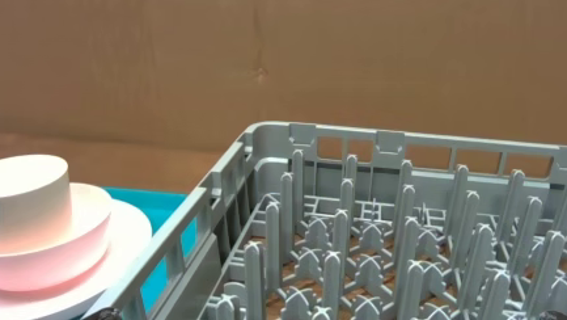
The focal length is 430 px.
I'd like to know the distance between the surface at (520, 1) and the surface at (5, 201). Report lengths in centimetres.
approx. 56.3cm
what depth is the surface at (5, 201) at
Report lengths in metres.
approx. 0.339m
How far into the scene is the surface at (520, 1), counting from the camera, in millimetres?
approx. 492mm
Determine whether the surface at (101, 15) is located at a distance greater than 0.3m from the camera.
yes
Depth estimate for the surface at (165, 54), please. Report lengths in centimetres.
approx. 61.7cm
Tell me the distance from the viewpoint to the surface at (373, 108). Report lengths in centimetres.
approx. 58.4cm
